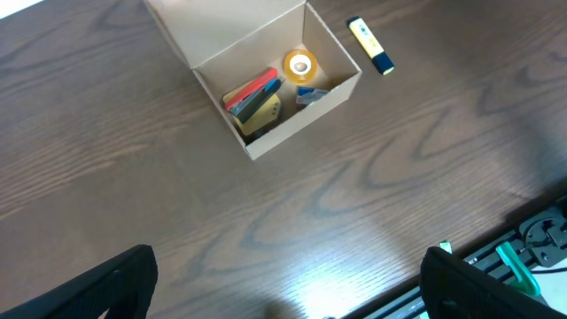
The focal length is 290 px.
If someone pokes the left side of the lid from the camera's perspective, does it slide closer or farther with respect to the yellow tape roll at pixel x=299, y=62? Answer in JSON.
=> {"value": "closer"}
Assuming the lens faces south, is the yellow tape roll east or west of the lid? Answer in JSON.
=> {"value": "west"}
